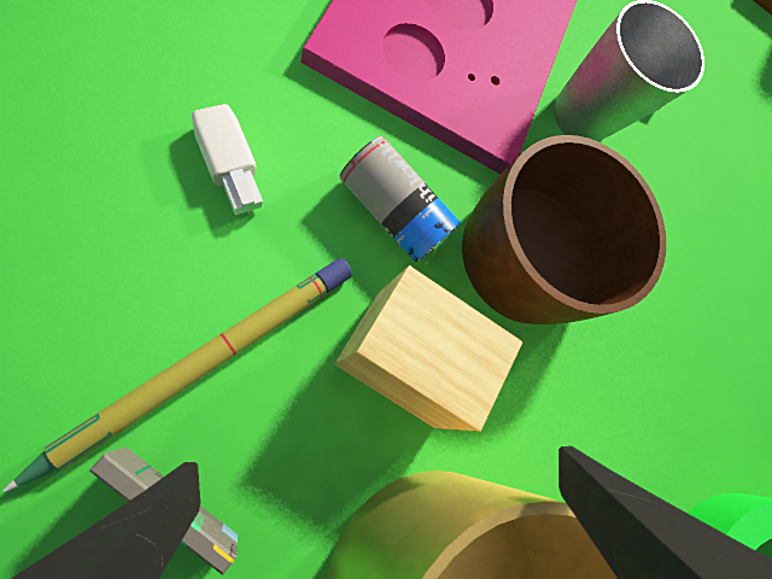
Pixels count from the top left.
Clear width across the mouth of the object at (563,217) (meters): 0.069 m
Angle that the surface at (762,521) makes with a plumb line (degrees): 90°
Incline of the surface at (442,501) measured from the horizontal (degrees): 90°
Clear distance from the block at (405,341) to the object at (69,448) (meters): 0.014 m
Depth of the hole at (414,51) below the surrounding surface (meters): 0.004 m
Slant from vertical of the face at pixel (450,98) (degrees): 90°
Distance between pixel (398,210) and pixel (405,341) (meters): 0.061 m
